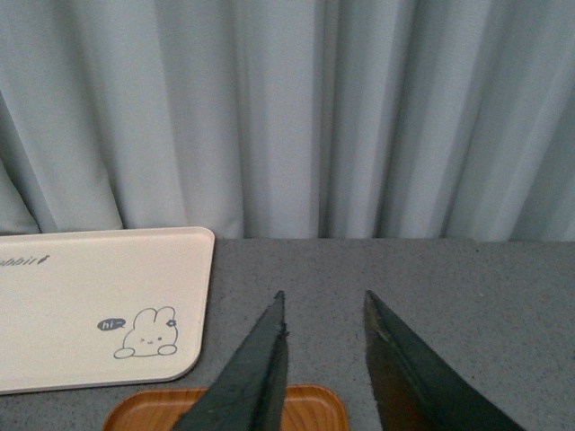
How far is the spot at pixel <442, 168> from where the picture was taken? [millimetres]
525 millimetres
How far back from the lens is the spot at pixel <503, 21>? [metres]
0.441 metres
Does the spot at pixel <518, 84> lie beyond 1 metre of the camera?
no
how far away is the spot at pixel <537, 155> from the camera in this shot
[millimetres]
507 millimetres
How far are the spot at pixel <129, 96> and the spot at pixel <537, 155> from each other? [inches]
22.3 inches
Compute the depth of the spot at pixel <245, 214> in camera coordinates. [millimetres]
588 millimetres
